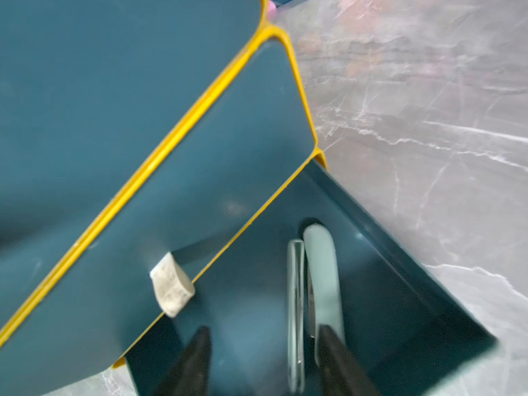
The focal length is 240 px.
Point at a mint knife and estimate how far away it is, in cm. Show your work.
Location: (321, 270)
Endpoints: (313, 294), (340, 291)
Size in the image = √((340 - 313)² + (294 - 291)²) = 27 px
Physical size ≈ 2.0 cm
Distance from the camera = focal length · physical size / size in the image = 240 · 2.0 / 27 = 17.8 cm
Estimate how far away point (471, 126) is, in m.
0.178
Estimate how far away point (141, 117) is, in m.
0.063
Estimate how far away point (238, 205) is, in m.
0.110
